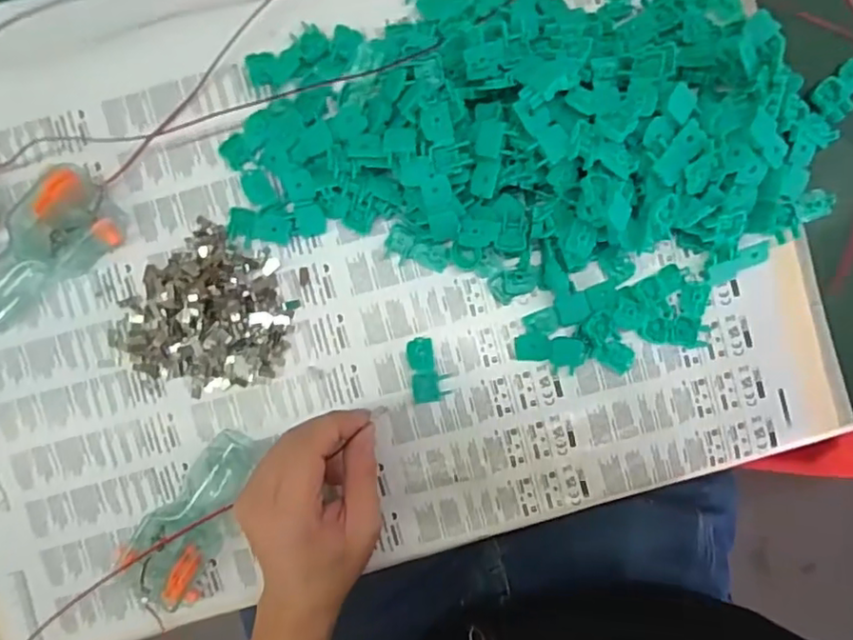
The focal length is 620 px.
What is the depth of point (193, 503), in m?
0.393
